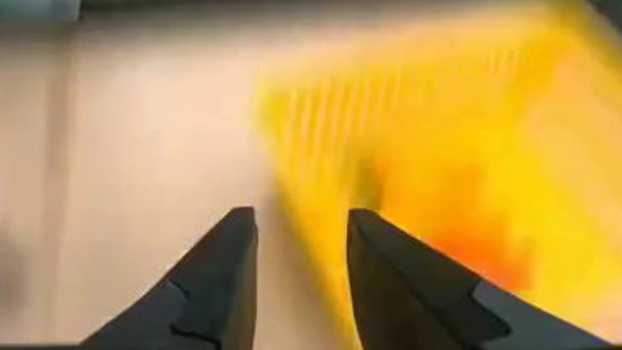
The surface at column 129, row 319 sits 2.4 inches from the camera.
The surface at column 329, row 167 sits 9.4 inches from the camera.
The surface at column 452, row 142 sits 10.5 inches from the camera.
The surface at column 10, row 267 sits 8.0 inches from the camera.
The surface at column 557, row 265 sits 9.6 inches from the camera.
